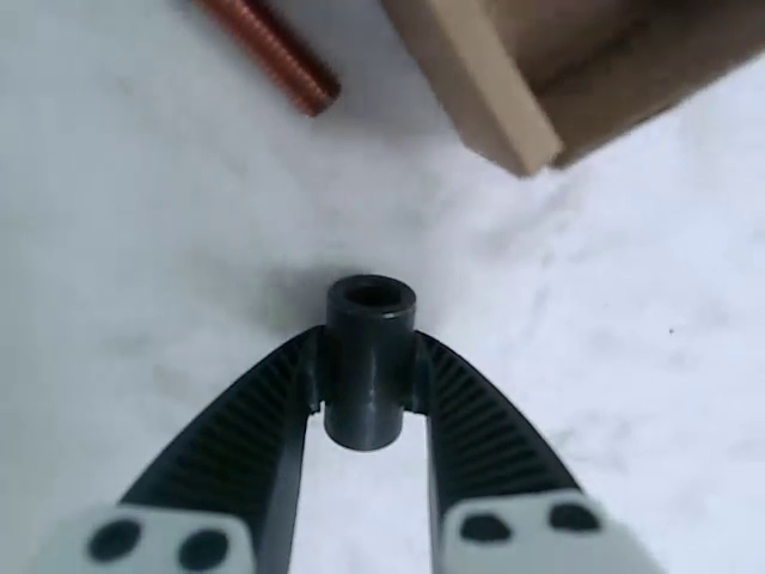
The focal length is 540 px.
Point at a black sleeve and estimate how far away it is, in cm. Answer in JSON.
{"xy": [371, 324], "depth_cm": 11.4}
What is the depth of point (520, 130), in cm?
8.7
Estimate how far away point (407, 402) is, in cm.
12.5
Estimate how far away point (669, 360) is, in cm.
15.3
